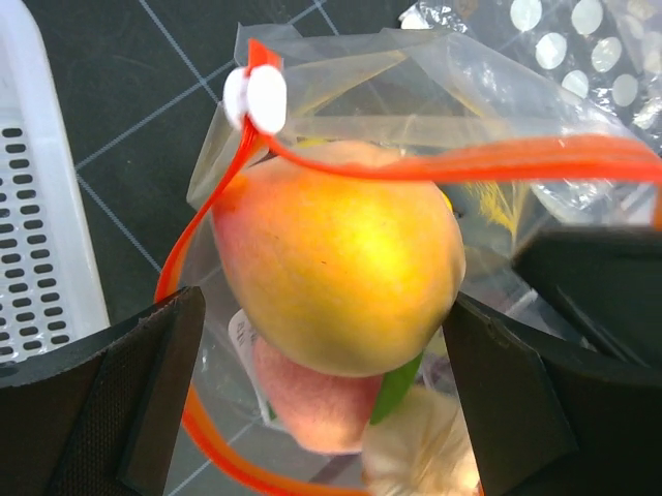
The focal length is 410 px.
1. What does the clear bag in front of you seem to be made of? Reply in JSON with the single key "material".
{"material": "plastic"}
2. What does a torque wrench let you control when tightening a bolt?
How much torque is applied
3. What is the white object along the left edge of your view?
It looks like a white plastic basket or tray with rows of small slots.
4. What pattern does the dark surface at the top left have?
It has a grid of thin, light lines that cross to form squares.
